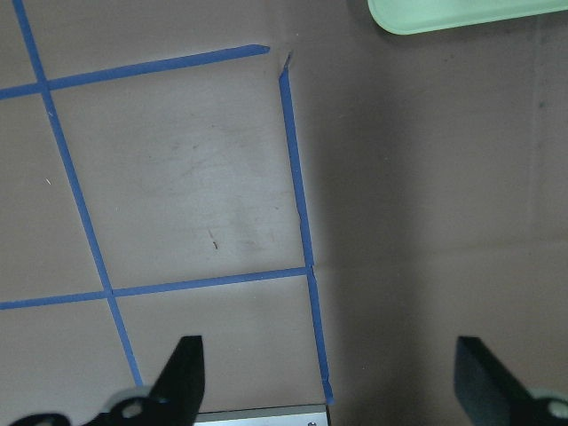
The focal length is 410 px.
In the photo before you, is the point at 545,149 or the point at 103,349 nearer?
the point at 545,149

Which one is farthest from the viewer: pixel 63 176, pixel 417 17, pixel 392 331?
pixel 392 331

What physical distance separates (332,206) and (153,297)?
238mm

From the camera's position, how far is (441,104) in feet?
1.329

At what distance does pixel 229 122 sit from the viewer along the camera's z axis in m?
0.419

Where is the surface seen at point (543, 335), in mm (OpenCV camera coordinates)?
(303, 143, 483)

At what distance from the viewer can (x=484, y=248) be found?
1.476 feet

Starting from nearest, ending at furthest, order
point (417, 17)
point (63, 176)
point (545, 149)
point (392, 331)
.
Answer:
1. point (417, 17)
2. point (545, 149)
3. point (63, 176)
4. point (392, 331)

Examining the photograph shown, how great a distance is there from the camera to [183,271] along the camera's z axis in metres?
0.475

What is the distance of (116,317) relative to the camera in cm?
49.9

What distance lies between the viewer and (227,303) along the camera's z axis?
0.487 m

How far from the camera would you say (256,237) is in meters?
0.458

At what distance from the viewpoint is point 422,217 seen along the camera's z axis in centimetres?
44.3

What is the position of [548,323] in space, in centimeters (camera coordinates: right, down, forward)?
(30.5, 12.7, 47.7)

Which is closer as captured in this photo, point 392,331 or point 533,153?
point 533,153

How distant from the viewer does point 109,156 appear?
436mm

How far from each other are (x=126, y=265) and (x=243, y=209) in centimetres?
15.5

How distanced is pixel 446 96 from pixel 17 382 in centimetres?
62.6

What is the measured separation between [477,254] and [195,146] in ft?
1.068

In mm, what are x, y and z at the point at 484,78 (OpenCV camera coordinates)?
(190, -131, 395)

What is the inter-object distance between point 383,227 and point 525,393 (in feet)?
1.121

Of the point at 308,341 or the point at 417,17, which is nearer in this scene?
the point at 417,17

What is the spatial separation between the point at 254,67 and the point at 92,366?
0.419m
